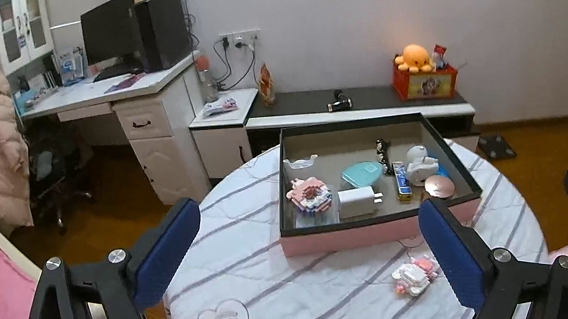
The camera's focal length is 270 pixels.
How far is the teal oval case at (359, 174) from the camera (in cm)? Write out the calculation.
Actual size ≈ 6.6 cm
Edges: (341, 175), (383, 173)
Size in the image = √((383 - 341)² + (175 - 173)²) = 42 px
Depth = focal length · actual size / size in the image = 270 · 6.6 / 42 = 42.4 cm
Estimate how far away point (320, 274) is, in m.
0.294
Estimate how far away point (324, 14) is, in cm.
134.5
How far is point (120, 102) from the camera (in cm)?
101.2
